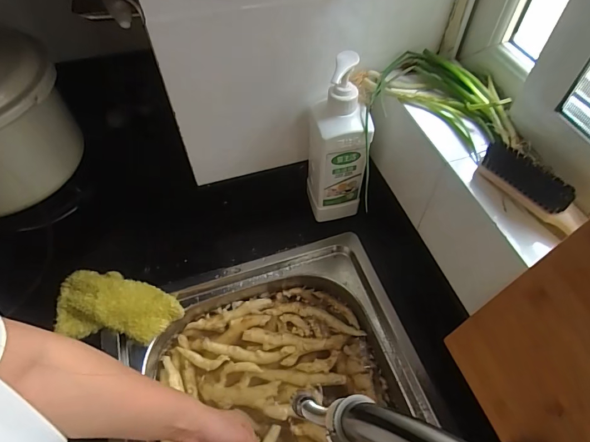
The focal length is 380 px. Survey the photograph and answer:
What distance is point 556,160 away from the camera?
1.454 ft

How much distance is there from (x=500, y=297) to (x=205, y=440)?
1.230 ft

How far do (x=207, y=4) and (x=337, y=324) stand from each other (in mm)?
478

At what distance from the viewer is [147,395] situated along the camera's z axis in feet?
1.375

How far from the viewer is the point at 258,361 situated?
1.919 feet

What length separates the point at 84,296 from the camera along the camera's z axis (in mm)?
546

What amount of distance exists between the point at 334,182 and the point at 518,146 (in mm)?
250

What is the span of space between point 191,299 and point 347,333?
24.9cm

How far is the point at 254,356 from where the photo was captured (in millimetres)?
588

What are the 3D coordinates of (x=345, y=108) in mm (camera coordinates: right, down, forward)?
(66, -146, 493)

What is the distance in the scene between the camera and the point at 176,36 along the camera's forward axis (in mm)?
429

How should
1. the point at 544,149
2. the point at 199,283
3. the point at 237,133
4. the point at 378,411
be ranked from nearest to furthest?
1. the point at 378,411
2. the point at 544,149
3. the point at 237,133
4. the point at 199,283

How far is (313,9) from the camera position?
440 mm

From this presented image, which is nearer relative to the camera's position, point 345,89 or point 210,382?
point 345,89

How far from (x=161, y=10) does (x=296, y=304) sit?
0.449 m

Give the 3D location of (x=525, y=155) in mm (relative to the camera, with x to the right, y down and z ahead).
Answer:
(245, -69, 397)

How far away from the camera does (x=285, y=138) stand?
0.560m

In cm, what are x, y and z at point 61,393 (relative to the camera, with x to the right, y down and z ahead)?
(-21.5, 16.0, 36.2)

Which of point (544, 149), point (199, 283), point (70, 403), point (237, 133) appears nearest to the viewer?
point (70, 403)

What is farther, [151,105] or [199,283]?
[151,105]

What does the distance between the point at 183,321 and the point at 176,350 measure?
46mm

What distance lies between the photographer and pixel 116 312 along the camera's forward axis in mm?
546

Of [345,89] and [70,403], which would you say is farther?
[345,89]
